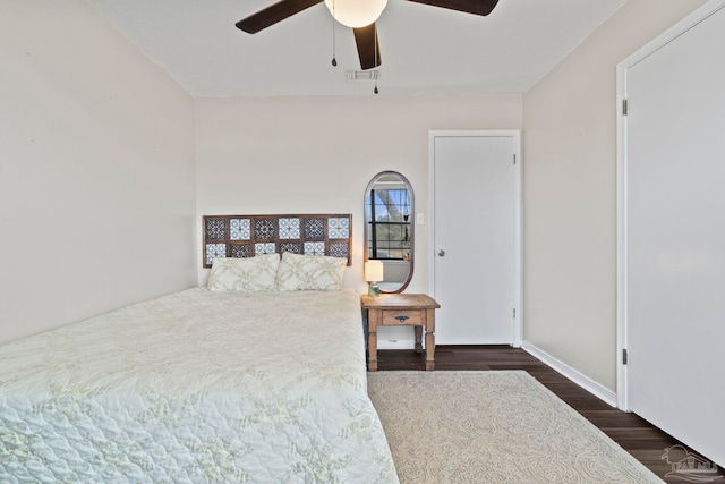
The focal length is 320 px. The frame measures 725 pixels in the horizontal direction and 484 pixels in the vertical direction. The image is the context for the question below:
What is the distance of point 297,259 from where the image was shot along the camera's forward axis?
295 cm

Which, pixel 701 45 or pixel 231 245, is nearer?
pixel 701 45

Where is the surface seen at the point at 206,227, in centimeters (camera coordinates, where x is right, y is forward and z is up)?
(-158, 325, 15)

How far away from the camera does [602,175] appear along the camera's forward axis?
2182 millimetres

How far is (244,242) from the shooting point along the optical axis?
10.6 ft

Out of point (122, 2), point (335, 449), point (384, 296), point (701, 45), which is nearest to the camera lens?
point (335, 449)

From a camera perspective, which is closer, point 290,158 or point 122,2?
point 122,2

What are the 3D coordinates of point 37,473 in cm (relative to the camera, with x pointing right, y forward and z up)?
(-105, 104, -75)

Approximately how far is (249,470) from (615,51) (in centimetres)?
298

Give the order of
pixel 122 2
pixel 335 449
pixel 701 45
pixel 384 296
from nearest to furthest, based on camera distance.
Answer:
pixel 335 449
pixel 701 45
pixel 122 2
pixel 384 296

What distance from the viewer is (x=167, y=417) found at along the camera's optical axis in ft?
3.43

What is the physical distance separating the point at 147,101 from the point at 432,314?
9.37ft

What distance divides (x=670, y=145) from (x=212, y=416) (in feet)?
8.06

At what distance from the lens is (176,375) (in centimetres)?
114

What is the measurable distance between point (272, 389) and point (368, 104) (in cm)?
285

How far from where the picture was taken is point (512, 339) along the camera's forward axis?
10.6ft

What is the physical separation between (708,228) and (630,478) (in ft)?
3.96

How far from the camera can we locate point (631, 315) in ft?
6.39

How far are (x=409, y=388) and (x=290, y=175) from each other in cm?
222

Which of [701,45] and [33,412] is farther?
[701,45]

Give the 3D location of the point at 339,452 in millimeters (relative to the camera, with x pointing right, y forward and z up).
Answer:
(-75, 1028, -676)

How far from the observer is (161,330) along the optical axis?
1.68 metres

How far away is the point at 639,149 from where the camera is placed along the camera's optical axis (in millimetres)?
1882
